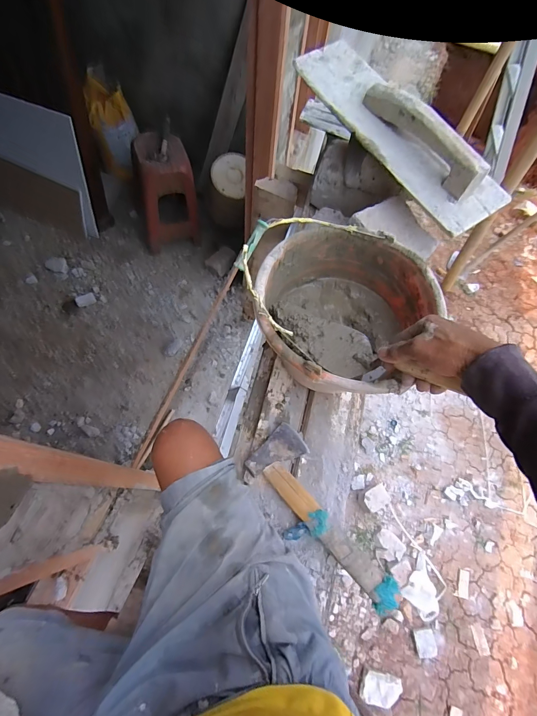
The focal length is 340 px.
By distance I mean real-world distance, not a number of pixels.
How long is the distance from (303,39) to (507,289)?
204.0 centimetres

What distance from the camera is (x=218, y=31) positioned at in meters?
1.666

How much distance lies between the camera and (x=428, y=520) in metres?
1.785

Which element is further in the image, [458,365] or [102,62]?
[102,62]

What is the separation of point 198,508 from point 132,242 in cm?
218.2

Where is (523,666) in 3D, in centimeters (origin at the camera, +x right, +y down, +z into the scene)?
(112.8, 136.8, 152.5)

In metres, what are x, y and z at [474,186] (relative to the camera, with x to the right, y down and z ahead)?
(0.330, -0.275, 0.550)

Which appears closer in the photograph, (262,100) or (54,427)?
(262,100)

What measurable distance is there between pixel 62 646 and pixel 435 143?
0.968 metres

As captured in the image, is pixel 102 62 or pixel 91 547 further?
pixel 102 62

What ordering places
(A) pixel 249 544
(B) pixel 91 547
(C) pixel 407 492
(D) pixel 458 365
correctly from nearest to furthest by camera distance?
(D) pixel 458 365
(A) pixel 249 544
(B) pixel 91 547
(C) pixel 407 492

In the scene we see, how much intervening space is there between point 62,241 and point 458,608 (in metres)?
3.004

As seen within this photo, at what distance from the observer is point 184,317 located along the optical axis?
6.673 ft

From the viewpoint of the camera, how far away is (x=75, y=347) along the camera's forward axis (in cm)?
188.8

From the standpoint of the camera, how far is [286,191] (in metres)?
0.908

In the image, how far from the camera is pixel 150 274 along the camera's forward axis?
2176mm

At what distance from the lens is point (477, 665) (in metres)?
1.521

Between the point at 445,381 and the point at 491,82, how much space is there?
2557 millimetres

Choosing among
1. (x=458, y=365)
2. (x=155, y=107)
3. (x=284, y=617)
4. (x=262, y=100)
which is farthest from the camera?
(x=155, y=107)

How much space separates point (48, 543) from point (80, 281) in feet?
5.635

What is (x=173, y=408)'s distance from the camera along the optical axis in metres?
1.789

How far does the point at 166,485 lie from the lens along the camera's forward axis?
0.537 meters

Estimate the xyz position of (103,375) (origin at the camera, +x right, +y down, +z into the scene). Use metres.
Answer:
(-0.872, 0.094, 1.817)
